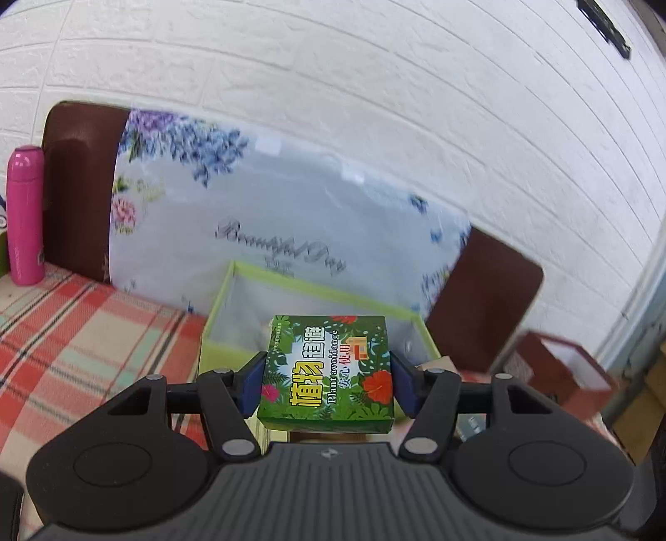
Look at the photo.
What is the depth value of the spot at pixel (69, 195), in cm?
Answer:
31.0 cm
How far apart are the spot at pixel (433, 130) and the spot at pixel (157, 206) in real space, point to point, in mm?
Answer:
365 mm
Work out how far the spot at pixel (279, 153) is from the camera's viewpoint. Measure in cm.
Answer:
33.1 cm
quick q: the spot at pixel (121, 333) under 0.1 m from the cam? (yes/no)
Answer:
no
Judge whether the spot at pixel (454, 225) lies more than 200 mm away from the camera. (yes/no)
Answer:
yes
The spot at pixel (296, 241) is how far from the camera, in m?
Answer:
0.381 m
